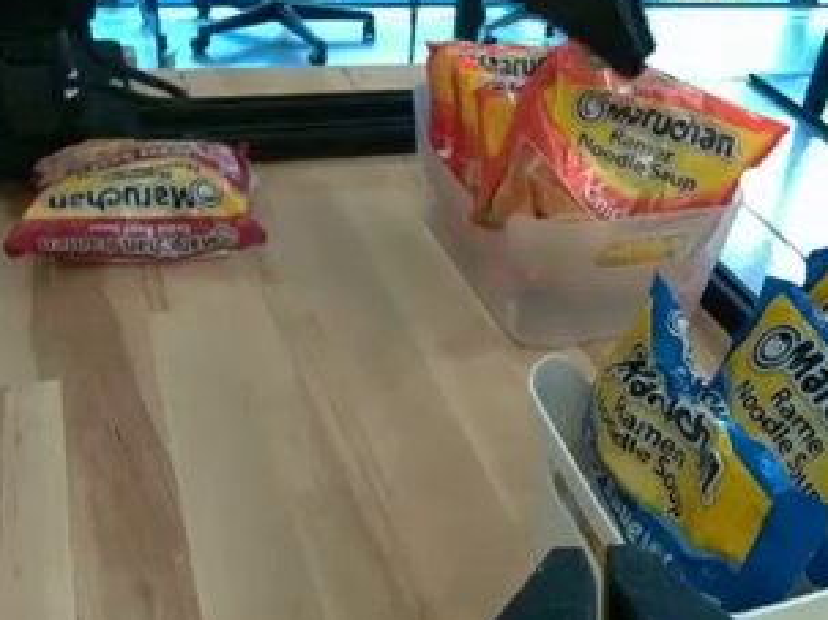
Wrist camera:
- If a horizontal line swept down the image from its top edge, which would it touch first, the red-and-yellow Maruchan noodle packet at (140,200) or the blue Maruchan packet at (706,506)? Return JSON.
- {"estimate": "the red-and-yellow Maruchan noodle packet"}
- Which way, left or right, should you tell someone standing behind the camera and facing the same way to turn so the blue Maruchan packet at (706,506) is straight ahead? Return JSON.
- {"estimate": "right"}
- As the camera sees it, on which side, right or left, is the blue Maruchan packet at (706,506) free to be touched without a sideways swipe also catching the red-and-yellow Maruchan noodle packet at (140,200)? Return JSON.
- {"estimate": "right"}
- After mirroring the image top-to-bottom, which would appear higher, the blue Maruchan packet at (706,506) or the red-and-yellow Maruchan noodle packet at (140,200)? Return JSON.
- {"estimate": "the blue Maruchan packet"}
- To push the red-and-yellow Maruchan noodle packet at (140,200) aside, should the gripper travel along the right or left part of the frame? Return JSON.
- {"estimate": "left"}
